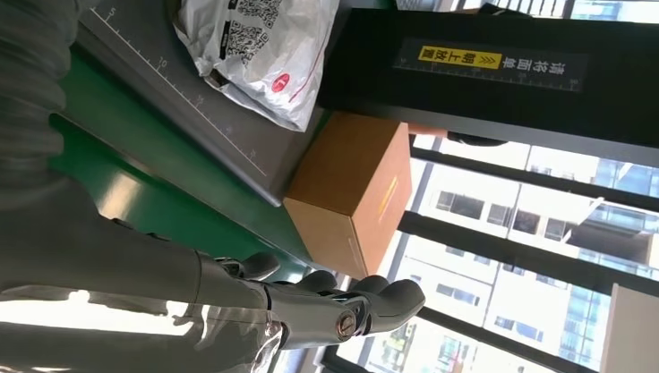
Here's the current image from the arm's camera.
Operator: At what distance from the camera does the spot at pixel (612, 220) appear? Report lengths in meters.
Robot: 3.378 meters
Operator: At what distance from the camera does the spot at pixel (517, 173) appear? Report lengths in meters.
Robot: 3.670 meters
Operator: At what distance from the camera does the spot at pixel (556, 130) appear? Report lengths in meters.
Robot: 0.395 meters
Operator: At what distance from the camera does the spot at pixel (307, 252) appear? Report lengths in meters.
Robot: 0.704 meters
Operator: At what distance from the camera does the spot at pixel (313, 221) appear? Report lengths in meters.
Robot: 0.577 meters
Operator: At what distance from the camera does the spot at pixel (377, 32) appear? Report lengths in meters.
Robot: 0.510 meters
